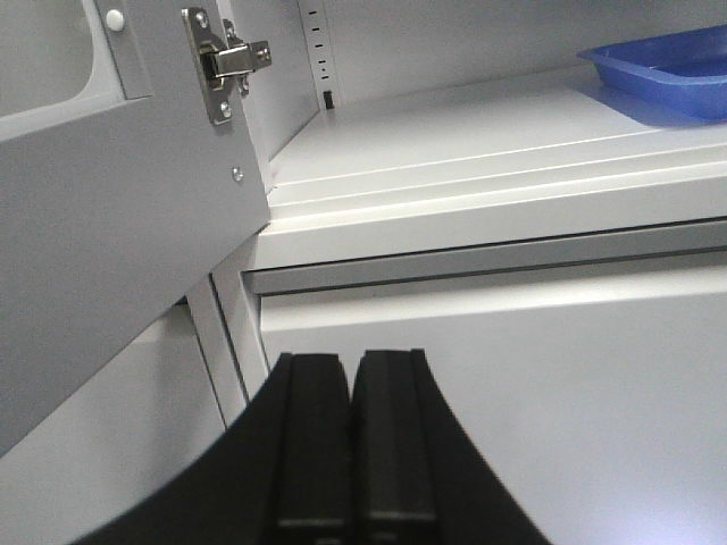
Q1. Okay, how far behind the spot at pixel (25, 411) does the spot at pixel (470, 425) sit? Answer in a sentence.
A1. The spot at pixel (470, 425) is farther from the camera than the spot at pixel (25, 411) by 19.4cm.

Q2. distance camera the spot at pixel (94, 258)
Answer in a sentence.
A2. The z-distance from the camera to the spot at pixel (94, 258) is 21.6cm.

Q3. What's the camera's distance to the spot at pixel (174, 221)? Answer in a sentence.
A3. The distance from the camera to the spot at pixel (174, 221) is 26.4cm.

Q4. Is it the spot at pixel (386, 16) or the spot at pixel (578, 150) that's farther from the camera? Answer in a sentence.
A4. Between the spot at pixel (386, 16) and the spot at pixel (578, 150), the greater distance from the camera belongs to the spot at pixel (386, 16).

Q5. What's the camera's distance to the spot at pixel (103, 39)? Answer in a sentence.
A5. The distance from the camera to the spot at pixel (103, 39) is 25.0cm.

